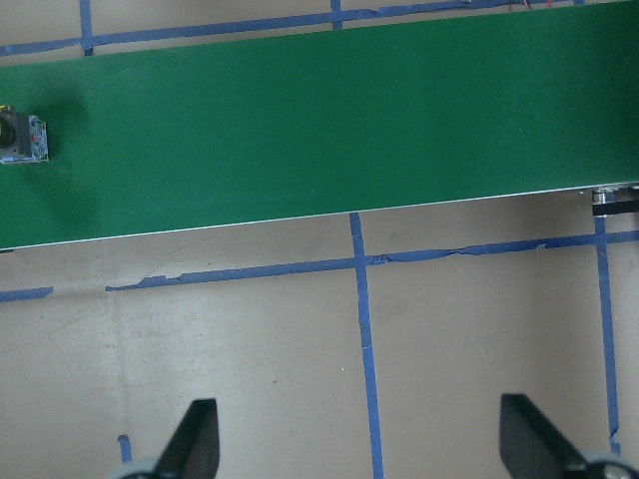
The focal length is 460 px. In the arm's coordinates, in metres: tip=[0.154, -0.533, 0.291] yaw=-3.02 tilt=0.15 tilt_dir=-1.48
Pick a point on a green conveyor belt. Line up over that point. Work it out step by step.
Green conveyor belt: at (475, 107)
Going straight down, the gripper lands at: (334, 310)
Error right in the picture ~ 0.118 m
Error up in the picture ~ 0.173 m
Picture right, in the arm's axes = (cos(yaw), sin(yaw)) = (cos(-3.02), sin(-3.02)) = (-0.993, -0.121)
Picture up, in the arm's axes = (-sin(yaw), cos(yaw)) = (0.121, -0.993)
Move = error right * picture right + error up * picture up = 0.118 * (-0.993, -0.121) + 0.173 * (0.121, -0.993) = (-0.096, -0.186) m
New position = tip + move = (0.154, -0.533) + (-0.096, -0.186) = (0.058, -0.719) m
Length of the move = sqrt((-0.096)**2 + (-0.186)**2) = 0.209 m
Lined up before the move (within 0.02 m)? 0.209 >= 0.02, so no
